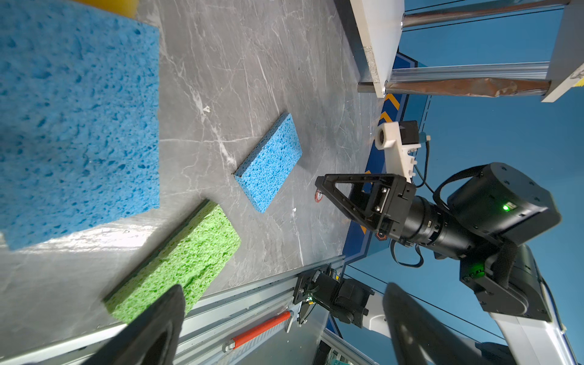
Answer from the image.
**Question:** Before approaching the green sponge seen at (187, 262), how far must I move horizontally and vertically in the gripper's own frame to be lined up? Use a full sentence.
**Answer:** The in-plane displacement from the gripper axis to the green sponge seen at (187, 262) amounts to 9.4 centimetres to the left and 7.3 centimetres down.

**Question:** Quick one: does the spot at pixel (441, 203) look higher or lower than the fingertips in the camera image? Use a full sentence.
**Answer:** The spot at pixel (441, 203) is higher in the camera image.

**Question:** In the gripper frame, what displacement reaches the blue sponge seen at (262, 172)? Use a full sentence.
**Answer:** Measured from the fingertips in gripper coordinates, the blue sponge seen at (262, 172) lies 2.6 centimetres to the left, 2.8 centimetres down and 18.6 centimetres forward.

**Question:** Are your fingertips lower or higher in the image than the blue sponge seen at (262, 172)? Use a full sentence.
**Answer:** The fingertips are lower in the image.

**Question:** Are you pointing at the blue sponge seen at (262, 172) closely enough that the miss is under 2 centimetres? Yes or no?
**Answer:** no

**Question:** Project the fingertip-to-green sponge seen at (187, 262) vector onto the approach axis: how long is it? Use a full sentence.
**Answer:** The gripper's remaining advance to be level with the green sponge seen at (187, 262) is 8.7 centimetres.

